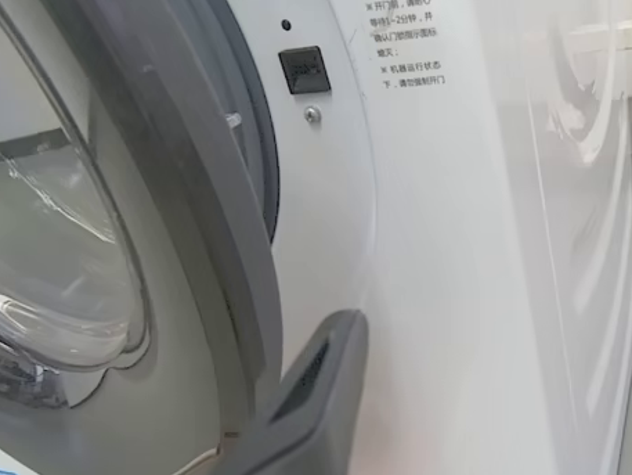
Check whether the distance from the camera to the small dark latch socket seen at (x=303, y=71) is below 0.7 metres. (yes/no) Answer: yes
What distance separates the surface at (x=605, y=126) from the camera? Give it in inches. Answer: 22.6
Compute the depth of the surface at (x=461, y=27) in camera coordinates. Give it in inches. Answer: 11.7
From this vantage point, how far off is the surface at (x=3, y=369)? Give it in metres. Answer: 0.546
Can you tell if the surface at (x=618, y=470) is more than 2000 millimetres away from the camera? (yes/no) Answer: no
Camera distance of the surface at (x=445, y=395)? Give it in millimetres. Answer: 415
